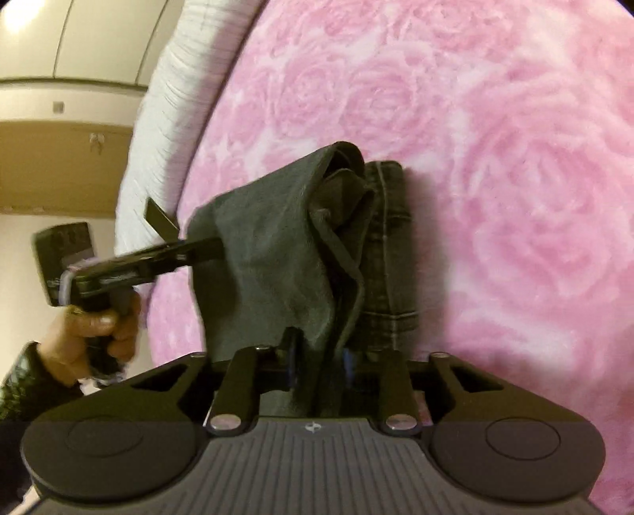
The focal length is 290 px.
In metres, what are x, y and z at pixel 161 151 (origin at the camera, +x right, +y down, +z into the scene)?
(-0.353, -0.284, 0.583)

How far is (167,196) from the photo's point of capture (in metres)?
0.641

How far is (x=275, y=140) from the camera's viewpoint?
0.956ft

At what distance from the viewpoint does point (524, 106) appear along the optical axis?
99 millimetres

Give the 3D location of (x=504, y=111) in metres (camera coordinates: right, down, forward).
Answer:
(0.098, -0.083, 0.109)

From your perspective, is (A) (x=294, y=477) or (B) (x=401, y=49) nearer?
(A) (x=294, y=477)

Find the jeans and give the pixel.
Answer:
(269, 258)

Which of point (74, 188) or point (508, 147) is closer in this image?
point (508, 147)

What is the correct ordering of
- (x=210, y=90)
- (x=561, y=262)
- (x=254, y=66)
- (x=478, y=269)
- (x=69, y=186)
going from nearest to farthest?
1. (x=561, y=262)
2. (x=478, y=269)
3. (x=254, y=66)
4. (x=210, y=90)
5. (x=69, y=186)

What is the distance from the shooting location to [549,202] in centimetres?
9.6

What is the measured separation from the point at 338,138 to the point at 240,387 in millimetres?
202

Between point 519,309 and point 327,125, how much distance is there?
20.0 centimetres

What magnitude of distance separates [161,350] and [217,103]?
2.341 ft

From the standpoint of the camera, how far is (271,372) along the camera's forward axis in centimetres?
9.1

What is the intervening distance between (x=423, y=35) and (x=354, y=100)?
0.256ft

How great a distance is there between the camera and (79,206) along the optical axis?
1.625 metres

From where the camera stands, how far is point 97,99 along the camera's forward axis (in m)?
1.204

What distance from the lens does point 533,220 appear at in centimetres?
10.3
